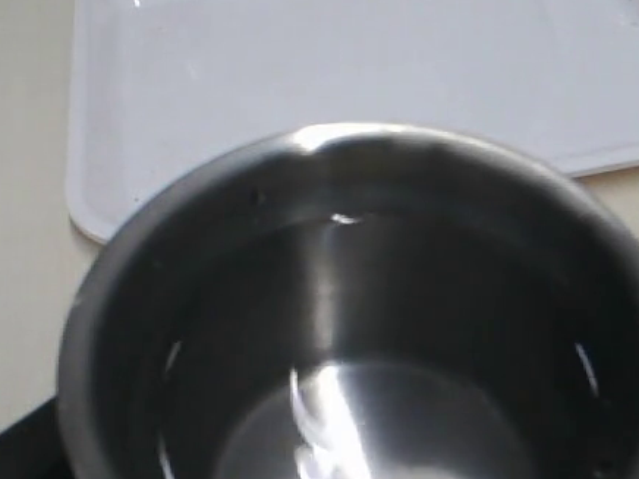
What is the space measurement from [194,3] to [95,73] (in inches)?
2.77

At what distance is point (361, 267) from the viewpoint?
0.397 feet

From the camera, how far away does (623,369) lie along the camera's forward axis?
3.62 inches

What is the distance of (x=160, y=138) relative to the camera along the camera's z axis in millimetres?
279

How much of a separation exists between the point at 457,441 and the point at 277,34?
0.811ft

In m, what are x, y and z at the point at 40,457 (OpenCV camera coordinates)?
(-0.031, 0.024, 0.082)

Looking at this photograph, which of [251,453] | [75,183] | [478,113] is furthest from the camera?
[478,113]

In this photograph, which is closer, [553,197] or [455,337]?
[553,197]

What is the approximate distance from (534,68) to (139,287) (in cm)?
25.4

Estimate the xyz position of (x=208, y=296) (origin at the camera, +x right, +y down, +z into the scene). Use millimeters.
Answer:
(-17, 9, 111)

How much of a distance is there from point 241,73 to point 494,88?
0.107 meters

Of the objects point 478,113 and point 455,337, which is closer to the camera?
point 455,337

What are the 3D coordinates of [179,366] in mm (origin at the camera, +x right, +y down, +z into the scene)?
(-21, 19, 109)

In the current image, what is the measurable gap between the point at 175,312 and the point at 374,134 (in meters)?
0.039

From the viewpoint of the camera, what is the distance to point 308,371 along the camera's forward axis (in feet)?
0.420

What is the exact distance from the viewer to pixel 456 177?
0.107m

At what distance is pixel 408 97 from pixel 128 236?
0.217m

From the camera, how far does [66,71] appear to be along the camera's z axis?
12.33 inches

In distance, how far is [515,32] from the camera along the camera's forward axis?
0.326m

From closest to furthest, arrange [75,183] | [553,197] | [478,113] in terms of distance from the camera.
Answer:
[553,197] → [75,183] → [478,113]

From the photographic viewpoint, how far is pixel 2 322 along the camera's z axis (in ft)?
0.727

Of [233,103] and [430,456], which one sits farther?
[233,103]

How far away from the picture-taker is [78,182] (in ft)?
0.817
